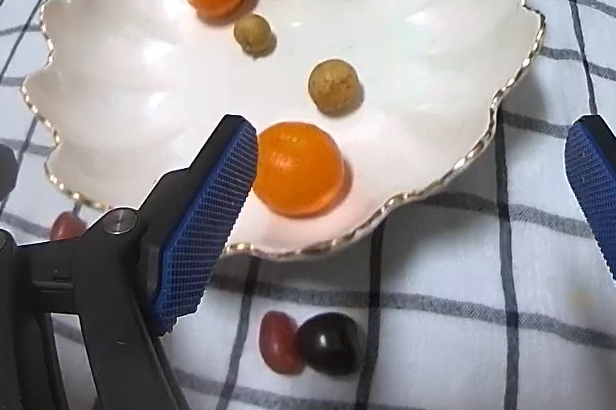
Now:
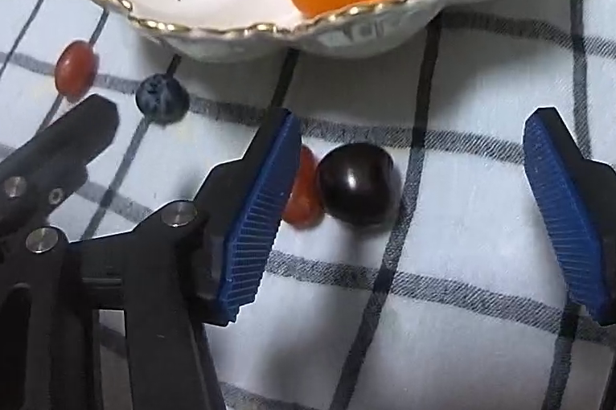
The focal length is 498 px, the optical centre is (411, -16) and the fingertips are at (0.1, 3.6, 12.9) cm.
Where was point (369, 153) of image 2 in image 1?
[336, 322]
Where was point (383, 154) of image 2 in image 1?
[347, 320]
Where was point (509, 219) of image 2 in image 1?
[454, 360]
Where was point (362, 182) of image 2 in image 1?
[333, 343]
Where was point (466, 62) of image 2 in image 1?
[407, 233]
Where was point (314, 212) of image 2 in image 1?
[297, 365]
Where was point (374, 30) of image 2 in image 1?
[332, 247]
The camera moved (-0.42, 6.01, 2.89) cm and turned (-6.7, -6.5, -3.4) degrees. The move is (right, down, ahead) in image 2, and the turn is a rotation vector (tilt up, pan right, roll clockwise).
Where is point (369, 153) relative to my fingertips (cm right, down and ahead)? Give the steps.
In image 1: (336, 322)
Lens distortion: too large to triangulate
Depth ≈ 15.1 cm
Right of the camera ≈ -1.3 cm
Down from the camera ≈ 5.4 cm
Offset = (right, down, depth) − fingertips = (-1.3, 5.4, 15.1) − (0.1, 3.6, 12.9) = (-1.4, 1.8, 2.2) cm
Between the fingers? no
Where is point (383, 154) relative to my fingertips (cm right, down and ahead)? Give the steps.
In image 1: (347, 320)
Lens distortion: too large to triangulate
Depth ≈ 15.3 cm
Right of the camera ≈ -0.9 cm
Down from the camera ≈ 5.5 cm
Offset = (right, down, depth) − fingertips = (-0.9, 5.5, 15.3) − (0.1, 3.6, 12.9) = (-1.0, 1.9, 2.4) cm
Between the fingers? no
